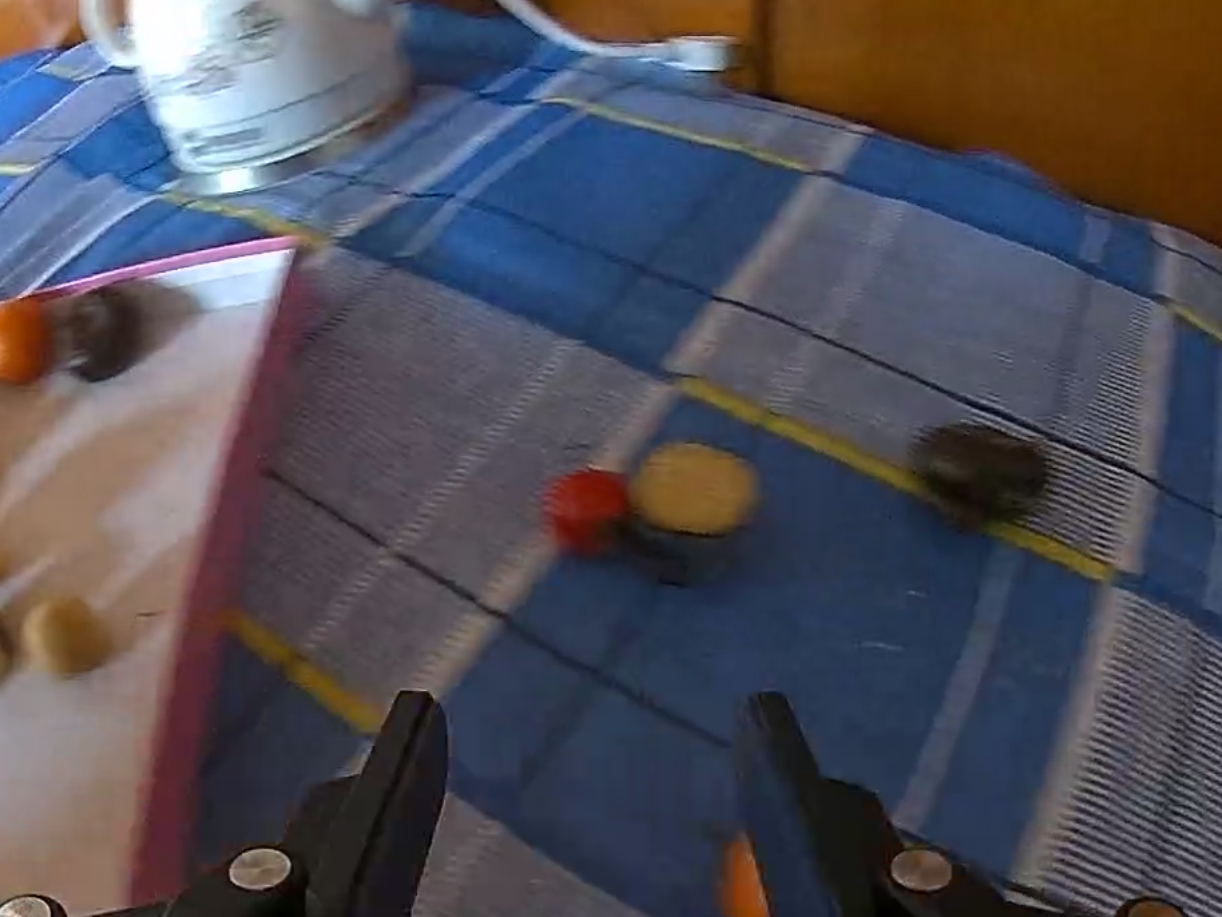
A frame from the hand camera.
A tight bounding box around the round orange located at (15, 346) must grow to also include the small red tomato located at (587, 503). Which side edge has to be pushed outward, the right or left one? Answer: right
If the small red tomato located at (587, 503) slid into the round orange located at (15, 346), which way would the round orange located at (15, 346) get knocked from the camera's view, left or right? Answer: left
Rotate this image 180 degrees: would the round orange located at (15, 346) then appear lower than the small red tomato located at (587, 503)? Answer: yes
